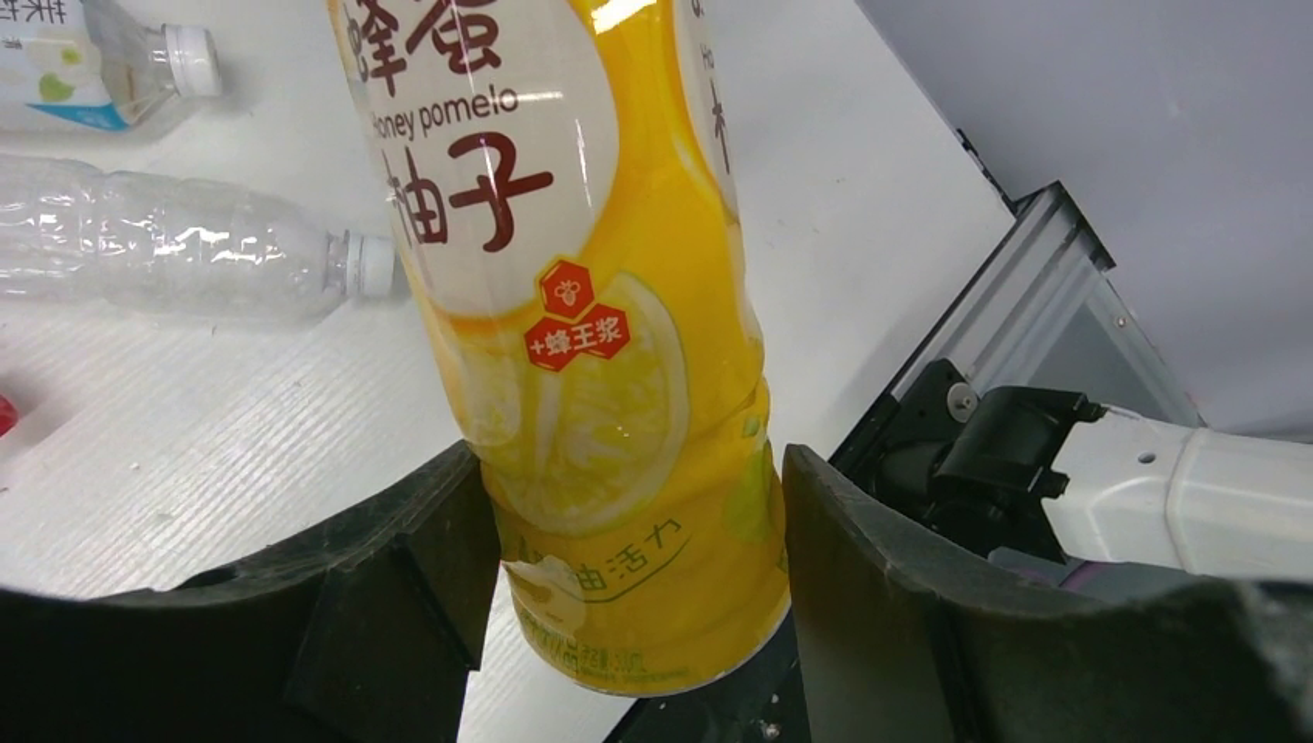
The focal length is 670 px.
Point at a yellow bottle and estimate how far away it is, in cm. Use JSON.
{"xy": [539, 104], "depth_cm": 8.6}
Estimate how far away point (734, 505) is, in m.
0.12
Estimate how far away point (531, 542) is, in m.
0.12
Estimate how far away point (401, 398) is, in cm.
36.2
